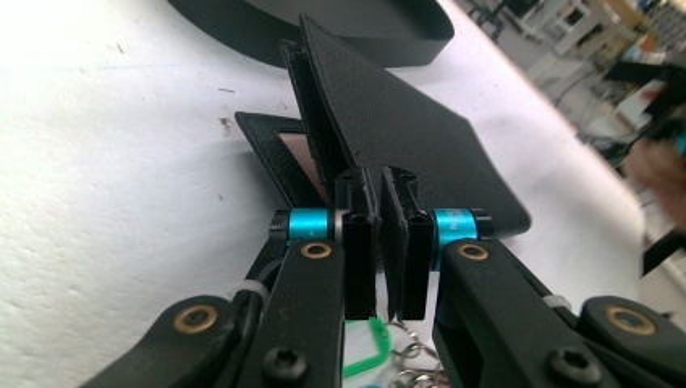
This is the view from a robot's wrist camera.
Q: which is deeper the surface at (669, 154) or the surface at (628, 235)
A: the surface at (628, 235)
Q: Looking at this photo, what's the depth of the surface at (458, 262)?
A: The depth is 2.7 in.
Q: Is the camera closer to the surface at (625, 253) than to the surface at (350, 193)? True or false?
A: False
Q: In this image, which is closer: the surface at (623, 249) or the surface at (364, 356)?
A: It looks like the surface at (364, 356) is nearer.
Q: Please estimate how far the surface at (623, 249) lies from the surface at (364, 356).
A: It's about 13.6 in.
